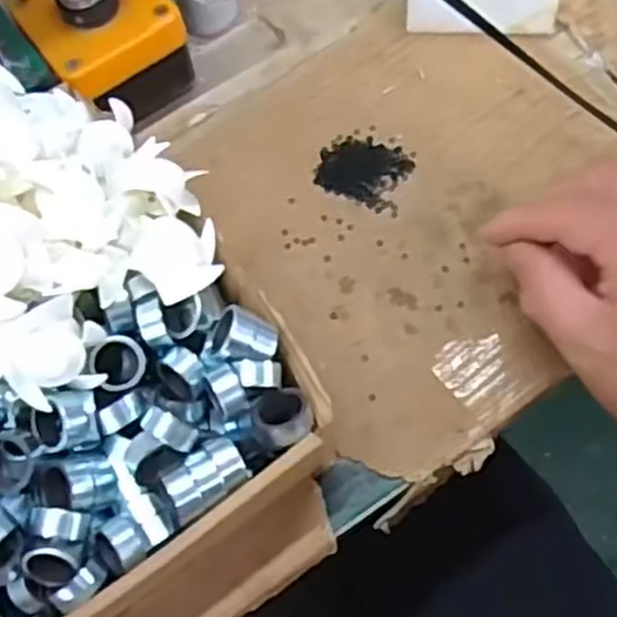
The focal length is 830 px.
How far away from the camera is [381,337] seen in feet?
1.342

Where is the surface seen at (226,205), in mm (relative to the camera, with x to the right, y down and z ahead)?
(-44, -55, 440)

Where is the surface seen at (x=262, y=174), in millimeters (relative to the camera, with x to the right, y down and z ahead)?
(-25, -72, 444)

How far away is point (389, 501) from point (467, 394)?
0.062m

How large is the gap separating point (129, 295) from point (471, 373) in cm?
16.6

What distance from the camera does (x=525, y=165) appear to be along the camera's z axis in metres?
0.442

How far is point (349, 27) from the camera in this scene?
0.474m

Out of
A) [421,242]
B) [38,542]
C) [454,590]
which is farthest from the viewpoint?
[454,590]

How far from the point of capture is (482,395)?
0.394 metres

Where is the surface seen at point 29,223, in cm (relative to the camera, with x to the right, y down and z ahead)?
(-10.4, -3.2, 31.0)

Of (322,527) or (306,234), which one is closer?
(322,527)

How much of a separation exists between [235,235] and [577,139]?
0.632 feet

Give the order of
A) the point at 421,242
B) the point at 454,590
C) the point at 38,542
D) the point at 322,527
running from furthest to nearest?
1. the point at 454,590
2. the point at 421,242
3. the point at 322,527
4. the point at 38,542

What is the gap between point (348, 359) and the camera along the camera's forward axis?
406mm

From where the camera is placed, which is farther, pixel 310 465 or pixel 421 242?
pixel 421 242

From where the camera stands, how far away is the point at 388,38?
1.537 feet

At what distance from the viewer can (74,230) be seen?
1.102 ft

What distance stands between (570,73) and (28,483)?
0.347 metres

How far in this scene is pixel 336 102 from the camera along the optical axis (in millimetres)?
457

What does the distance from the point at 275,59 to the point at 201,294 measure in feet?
0.594

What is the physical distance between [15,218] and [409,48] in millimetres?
256

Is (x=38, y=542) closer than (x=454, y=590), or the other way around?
(x=38, y=542)

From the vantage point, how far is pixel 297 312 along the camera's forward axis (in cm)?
41.4
